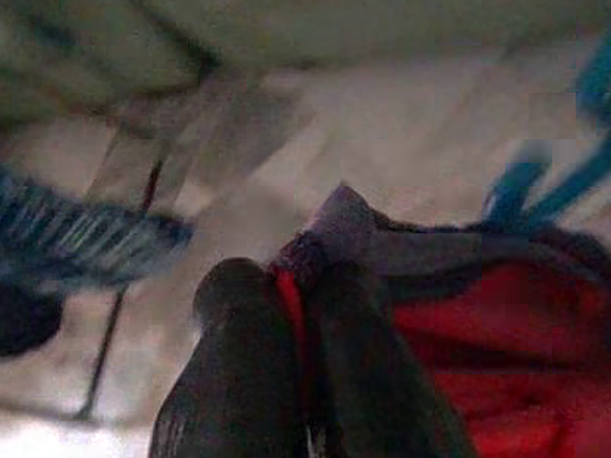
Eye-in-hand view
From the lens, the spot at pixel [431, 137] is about 0.847 meters away.
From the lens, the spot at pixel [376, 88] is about 0.903 meters away.
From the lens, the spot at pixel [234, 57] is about 0.937 meters away.
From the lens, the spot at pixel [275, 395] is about 0.063 meters away.
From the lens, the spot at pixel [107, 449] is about 0.872 meters away.
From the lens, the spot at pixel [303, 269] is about 0.088 meters away.
